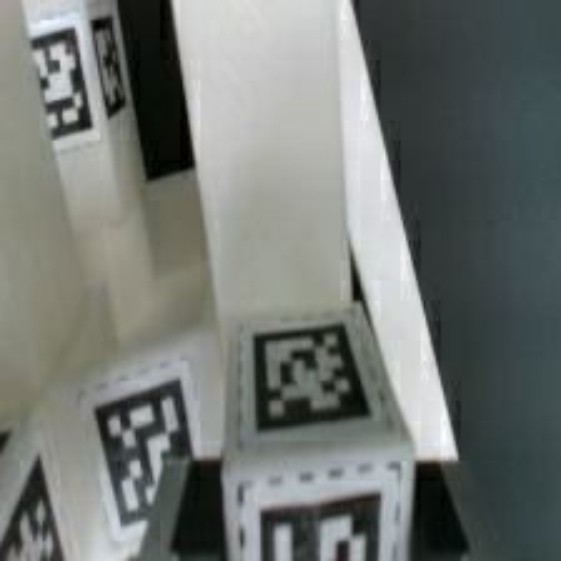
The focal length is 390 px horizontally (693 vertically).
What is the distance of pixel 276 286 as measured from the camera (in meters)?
0.11

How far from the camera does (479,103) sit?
0.18 m

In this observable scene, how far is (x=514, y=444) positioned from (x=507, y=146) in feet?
0.33

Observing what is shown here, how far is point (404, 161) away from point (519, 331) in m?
0.09

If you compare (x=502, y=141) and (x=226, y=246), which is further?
(x=502, y=141)

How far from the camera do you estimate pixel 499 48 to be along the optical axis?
180 millimetres

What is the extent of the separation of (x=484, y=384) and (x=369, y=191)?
108 mm

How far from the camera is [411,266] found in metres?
0.17

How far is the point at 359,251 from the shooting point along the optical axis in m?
0.17

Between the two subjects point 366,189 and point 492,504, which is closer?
point 366,189

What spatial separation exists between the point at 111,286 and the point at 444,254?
0.507ft

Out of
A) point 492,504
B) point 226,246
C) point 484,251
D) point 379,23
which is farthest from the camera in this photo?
point 492,504

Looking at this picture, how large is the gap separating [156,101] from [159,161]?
15 millimetres

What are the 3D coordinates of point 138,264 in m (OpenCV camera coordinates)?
(-0.056, -0.003, 0.152)

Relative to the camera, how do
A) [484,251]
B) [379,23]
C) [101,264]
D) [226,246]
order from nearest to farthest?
[226,246] < [101,264] < [379,23] < [484,251]

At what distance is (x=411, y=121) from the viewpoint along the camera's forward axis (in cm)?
18.5

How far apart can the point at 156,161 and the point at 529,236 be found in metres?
0.18

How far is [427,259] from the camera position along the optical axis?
0.656 ft

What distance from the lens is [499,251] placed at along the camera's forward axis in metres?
0.20

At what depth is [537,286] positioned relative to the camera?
0.21 m

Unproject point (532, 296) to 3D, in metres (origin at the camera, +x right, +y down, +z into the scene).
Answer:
(0.130, 0.006, 0.208)

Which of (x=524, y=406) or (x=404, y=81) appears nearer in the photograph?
(x=404, y=81)

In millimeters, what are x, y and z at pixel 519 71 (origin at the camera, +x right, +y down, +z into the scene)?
(108, -53, 183)
